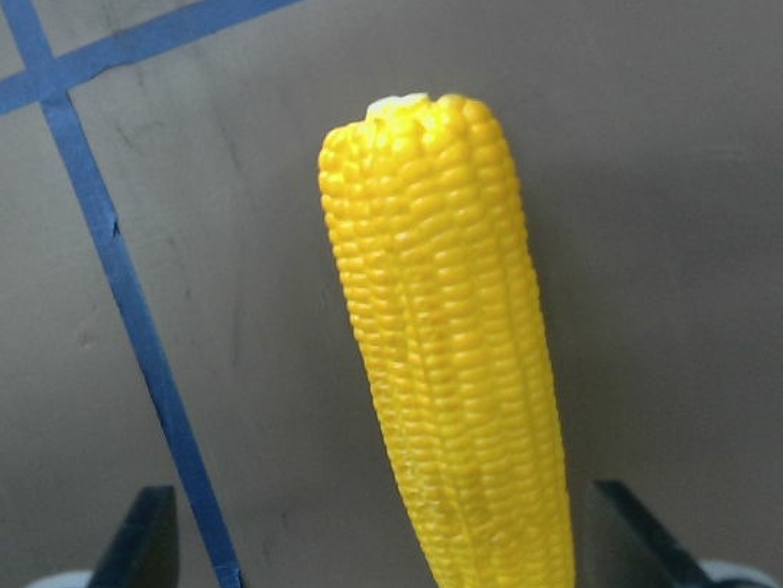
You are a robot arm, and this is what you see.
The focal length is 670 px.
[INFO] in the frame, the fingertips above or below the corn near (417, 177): below
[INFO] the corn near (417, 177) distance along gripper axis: 0.6 centimeters
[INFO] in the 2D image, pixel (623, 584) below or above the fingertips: below
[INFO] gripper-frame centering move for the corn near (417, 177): right by 1.0 centimeters and up by 7.7 centimeters
